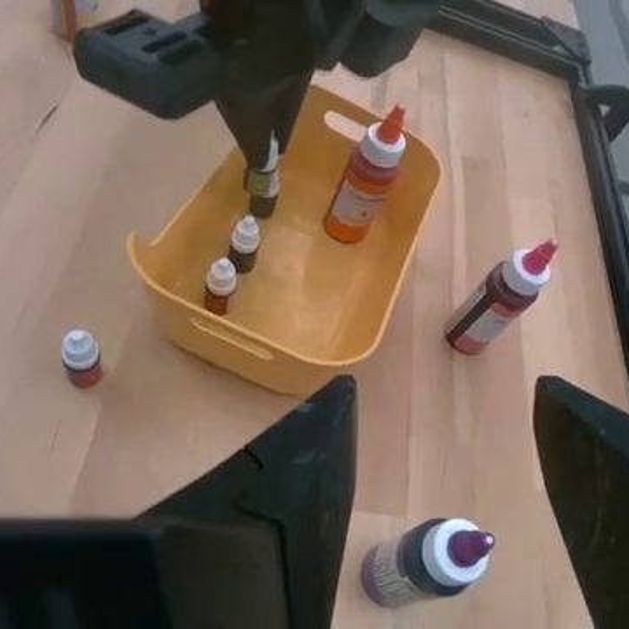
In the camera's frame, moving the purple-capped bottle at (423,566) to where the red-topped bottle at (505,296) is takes 6.2 cm to the right, 12.6 cm up and 11.1 cm forward.
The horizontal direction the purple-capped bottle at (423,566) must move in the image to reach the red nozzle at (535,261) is right.
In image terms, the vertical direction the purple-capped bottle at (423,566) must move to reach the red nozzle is up.
